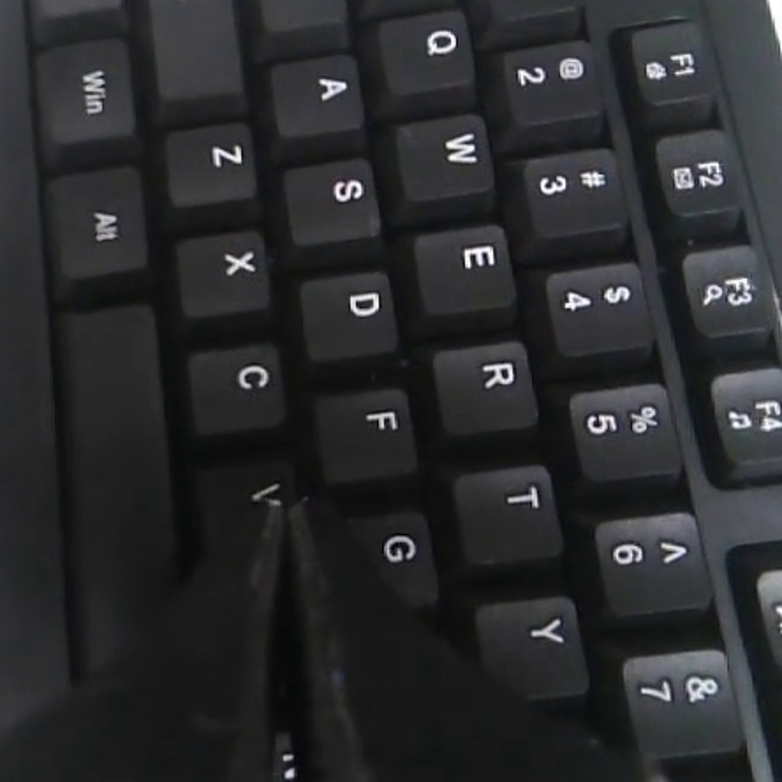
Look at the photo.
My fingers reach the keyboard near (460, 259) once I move 2.8 cm right, 4.1 cm up and 3.4 cm forward.
